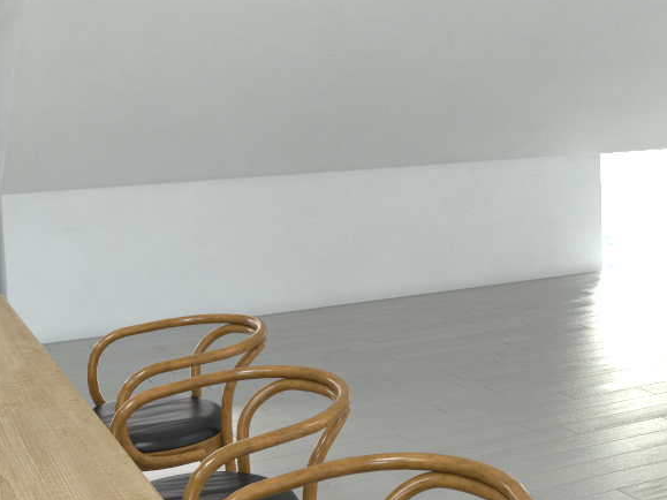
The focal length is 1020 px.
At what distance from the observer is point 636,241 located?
826 inches

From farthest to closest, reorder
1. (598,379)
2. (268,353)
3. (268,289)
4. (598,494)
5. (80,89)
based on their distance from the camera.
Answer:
(268,289), (268,353), (80,89), (598,379), (598,494)

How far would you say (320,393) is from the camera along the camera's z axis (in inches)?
99.0

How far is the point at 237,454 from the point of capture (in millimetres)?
2107

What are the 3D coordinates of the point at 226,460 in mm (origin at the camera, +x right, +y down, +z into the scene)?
(-215, 421, 2095)

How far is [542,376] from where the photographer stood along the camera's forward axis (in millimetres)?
5056

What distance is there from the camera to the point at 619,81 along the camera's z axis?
6846mm

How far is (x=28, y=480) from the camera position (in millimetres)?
1674

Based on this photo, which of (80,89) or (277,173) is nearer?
(80,89)

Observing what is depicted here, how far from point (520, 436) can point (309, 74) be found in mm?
2513

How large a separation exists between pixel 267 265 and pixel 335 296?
21.5 inches

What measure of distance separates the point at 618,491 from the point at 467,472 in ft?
6.34

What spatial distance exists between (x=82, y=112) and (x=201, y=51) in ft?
2.45

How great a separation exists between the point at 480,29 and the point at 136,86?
200 centimetres

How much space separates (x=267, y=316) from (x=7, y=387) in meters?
4.48

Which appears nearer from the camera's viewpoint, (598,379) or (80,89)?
(598,379)

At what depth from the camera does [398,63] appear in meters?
5.92

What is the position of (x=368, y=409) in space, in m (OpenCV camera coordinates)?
(0.16, 0.71, 4.64)

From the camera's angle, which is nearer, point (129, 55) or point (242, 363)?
point (242, 363)

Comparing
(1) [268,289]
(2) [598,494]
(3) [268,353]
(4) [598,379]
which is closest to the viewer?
(2) [598,494]

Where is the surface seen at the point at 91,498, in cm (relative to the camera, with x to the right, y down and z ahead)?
(-37, 38, 159)

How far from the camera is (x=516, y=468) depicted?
3854 millimetres

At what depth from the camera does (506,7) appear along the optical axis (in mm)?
5723
